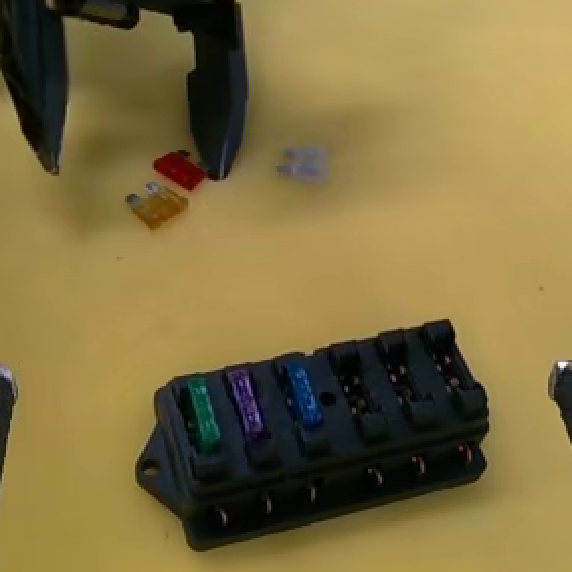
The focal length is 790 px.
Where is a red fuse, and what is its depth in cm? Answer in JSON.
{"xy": [178, 166], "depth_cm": 30.5}
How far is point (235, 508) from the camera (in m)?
0.22
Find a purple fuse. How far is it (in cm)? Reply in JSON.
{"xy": [241, 383], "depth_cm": 22.1}
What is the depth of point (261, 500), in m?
0.22
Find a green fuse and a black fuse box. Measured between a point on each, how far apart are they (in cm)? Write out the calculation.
Green fuse: at (205, 417), depth ≈ 21.5 cm
Black fuse box: at (294, 439), depth ≈ 21.8 cm
Offset across the image ≈ 2.5 cm
Depth offset = 21.8 − 21.5 = 0.3 cm
Straight-line distance = √(offset across the image² + depth offset²) = √(2.5² + 0.3²) = 2.5 cm
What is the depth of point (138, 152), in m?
0.31
